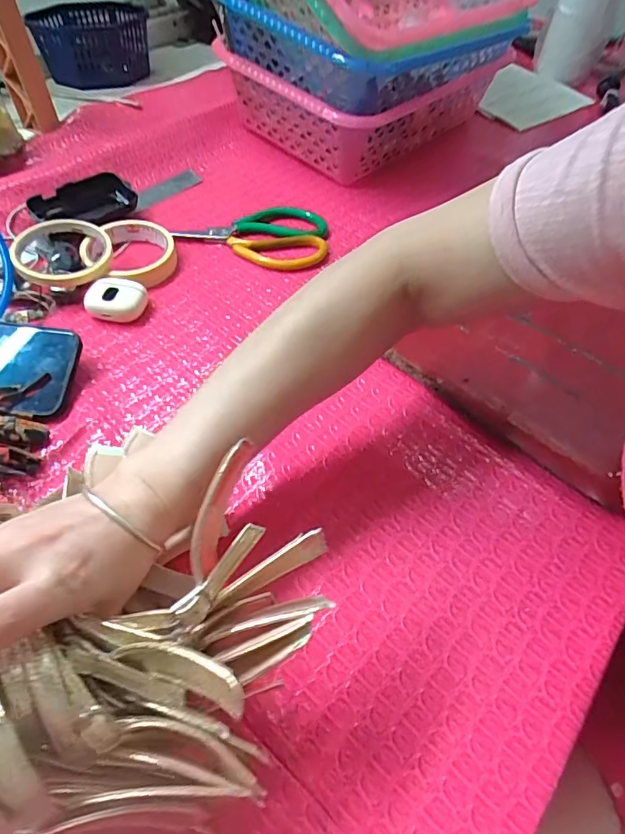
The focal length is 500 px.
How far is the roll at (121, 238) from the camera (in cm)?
50.2
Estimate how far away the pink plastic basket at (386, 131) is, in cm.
64.0
